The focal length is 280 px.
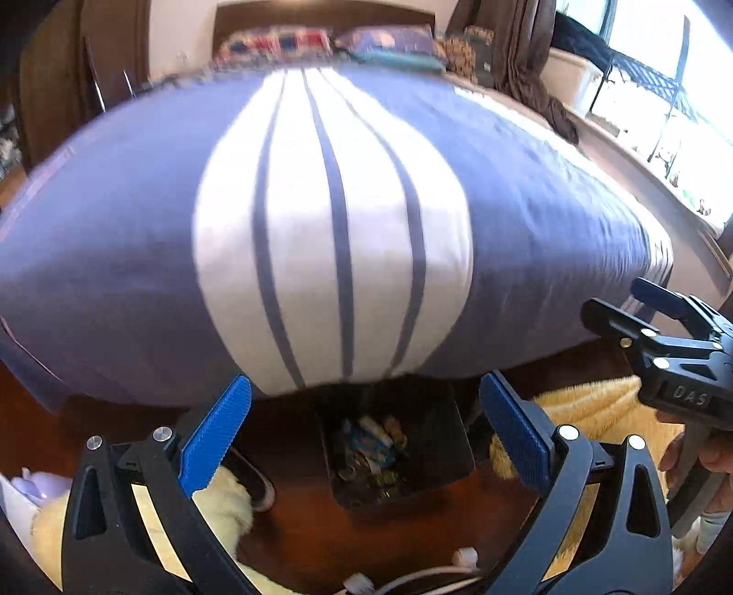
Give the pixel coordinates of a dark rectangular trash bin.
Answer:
[451,439]

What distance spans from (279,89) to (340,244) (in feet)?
1.564

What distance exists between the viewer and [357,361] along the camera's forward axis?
0.269 metres

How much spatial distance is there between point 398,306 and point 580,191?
0.324 metres

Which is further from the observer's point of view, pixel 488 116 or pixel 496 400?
pixel 488 116

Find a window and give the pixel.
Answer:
[664, 91]

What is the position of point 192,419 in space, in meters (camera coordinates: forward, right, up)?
(0.072, -0.057, -0.040)

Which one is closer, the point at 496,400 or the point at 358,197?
the point at 496,400

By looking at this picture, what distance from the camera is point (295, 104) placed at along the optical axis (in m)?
0.333

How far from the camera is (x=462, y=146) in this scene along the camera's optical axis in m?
0.267

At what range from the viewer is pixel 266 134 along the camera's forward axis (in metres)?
0.235

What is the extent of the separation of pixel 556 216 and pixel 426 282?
16.8 centimetres

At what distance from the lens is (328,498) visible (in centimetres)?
43.8

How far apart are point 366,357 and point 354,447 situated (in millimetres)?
332

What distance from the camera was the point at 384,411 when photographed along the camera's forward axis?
549mm

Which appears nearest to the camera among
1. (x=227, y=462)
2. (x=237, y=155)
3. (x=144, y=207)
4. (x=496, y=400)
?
(x=496, y=400)

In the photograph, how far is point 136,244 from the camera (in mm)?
149

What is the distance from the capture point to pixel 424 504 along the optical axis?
0.448 m

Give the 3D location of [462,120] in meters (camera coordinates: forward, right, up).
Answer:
(0.372, 0.153, 0.282)
